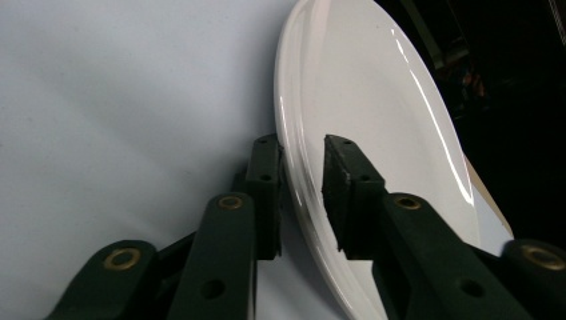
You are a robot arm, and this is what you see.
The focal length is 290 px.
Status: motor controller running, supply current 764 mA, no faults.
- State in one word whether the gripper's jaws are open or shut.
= Open
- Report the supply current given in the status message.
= 764 mA
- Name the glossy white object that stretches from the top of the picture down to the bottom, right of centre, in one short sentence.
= It is a white plate.
- Need to know if point (231, 59) is further from the camera than point (176, 156). True or false?
= True.
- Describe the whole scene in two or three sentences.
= A white plate with a glossy rim is seen from close up over a pale, smooth surface. Two black gripper fingers reach in from the bottom, one on each side of the plate's rim. The background at the upper right is dark and hard to make out.
- Camera-to-white plate @ (373, 114) range? (Unit: inches) Digits only.
= 6.6
